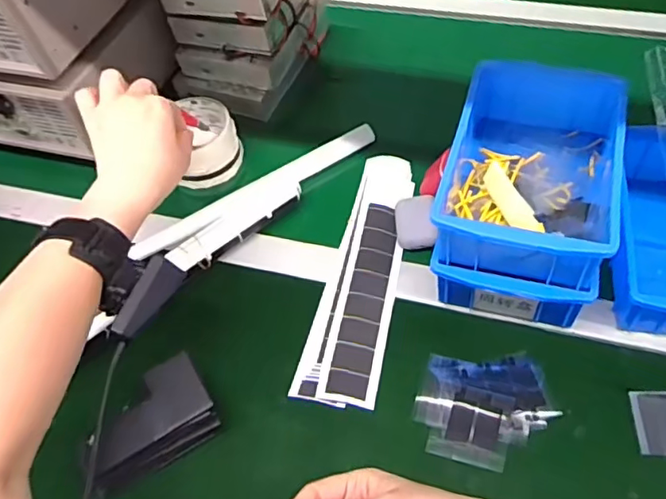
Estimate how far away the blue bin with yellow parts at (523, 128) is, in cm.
47.6
